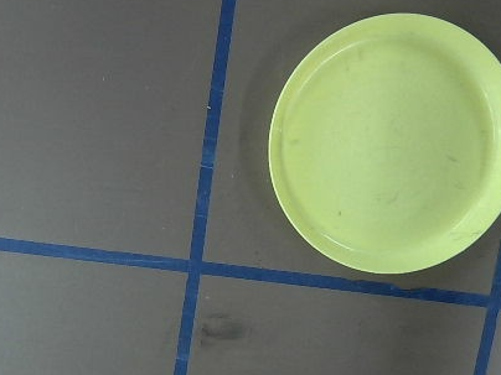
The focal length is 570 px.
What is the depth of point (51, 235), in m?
0.44
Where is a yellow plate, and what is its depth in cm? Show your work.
Position in the image: (396, 146)
Edge pixels: (396, 14), (396, 272)
Size in pixels = 272 - 14 = 258 px
Actual size ~ 18.9 cm
Depth = focal length * actual size / size in pixels = 570 * 18.9 / 258 = 41.8 cm
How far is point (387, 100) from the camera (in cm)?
42.5
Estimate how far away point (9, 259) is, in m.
0.44
